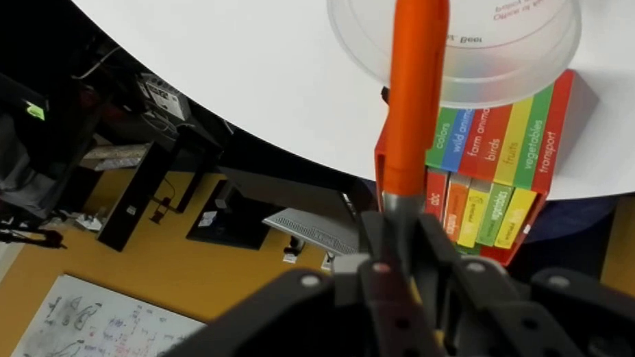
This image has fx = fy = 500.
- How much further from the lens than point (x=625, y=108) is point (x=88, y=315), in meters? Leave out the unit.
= 2.54
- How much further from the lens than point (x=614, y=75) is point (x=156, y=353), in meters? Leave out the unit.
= 2.18
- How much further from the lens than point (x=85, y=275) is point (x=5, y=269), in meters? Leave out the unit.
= 0.49
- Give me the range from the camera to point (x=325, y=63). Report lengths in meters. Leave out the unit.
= 0.43
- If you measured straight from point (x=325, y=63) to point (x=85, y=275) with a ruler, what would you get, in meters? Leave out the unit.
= 3.06
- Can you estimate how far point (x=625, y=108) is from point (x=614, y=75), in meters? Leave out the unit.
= 0.04
